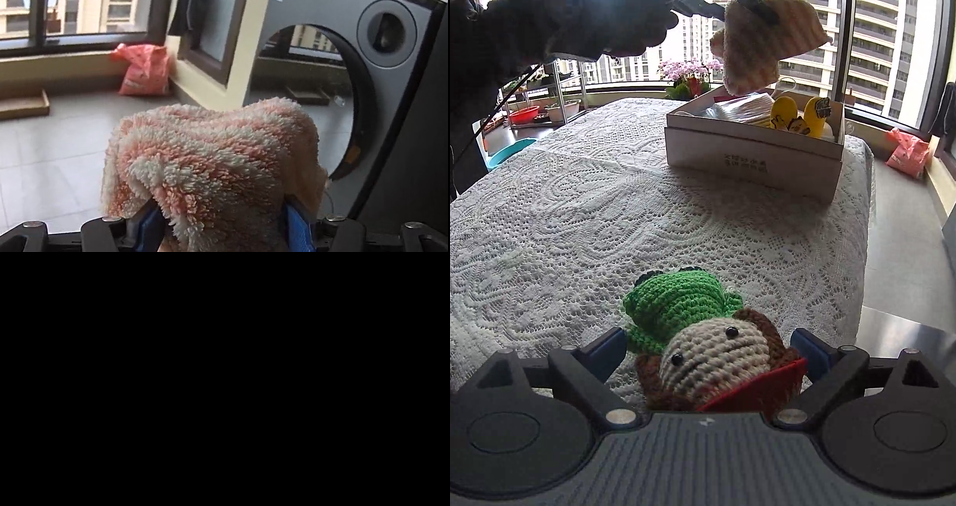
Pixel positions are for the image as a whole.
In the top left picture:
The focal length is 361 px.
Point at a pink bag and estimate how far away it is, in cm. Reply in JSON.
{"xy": [144, 70], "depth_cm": 177.6}
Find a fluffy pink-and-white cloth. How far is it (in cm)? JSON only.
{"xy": [216, 154], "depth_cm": 13.0}
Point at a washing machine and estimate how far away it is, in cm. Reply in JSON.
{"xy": [366, 67], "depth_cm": 92.8}
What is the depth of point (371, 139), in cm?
95.0
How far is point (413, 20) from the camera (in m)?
0.798
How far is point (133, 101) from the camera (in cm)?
175.8
